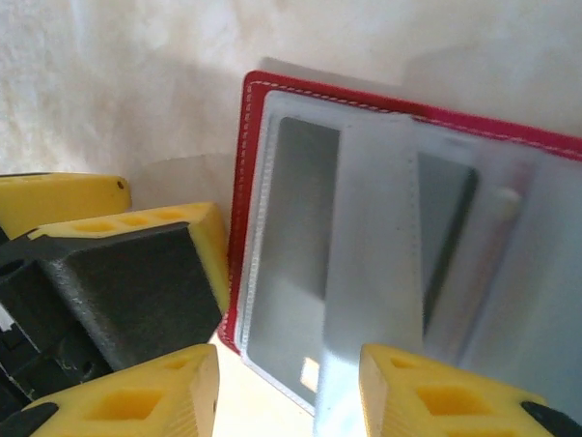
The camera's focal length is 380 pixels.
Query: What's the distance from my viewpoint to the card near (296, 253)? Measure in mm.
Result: 122
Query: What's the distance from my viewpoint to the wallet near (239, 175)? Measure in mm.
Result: 134
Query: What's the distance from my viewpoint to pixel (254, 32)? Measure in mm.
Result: 119
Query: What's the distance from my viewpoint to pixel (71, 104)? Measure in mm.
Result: 218
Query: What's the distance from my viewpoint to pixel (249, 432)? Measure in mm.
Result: 166
